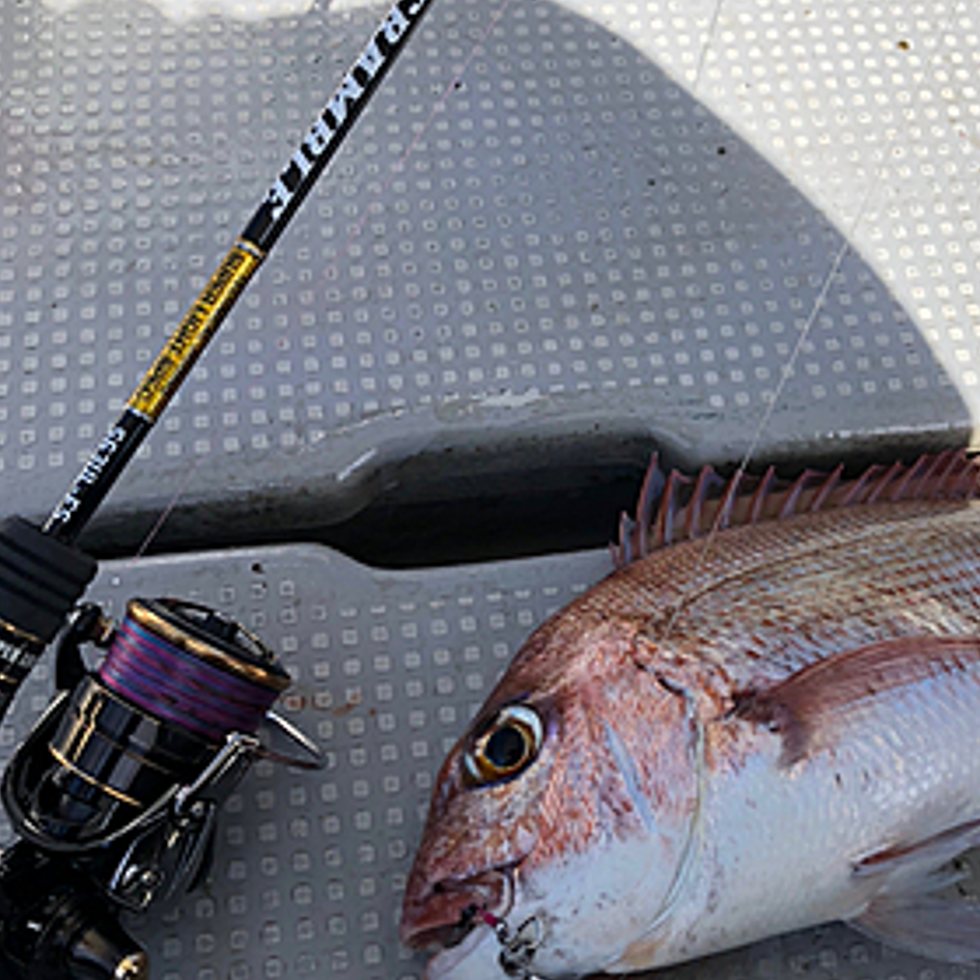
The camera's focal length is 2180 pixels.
- Not the length, the width: how wide is the reel spool @ (148, 747)? A rough figure will do.
- 0.05 m
- Estimate the distance between the camera and the reel spool @ (148, 747). A rough figure will do.
- 0.52 m
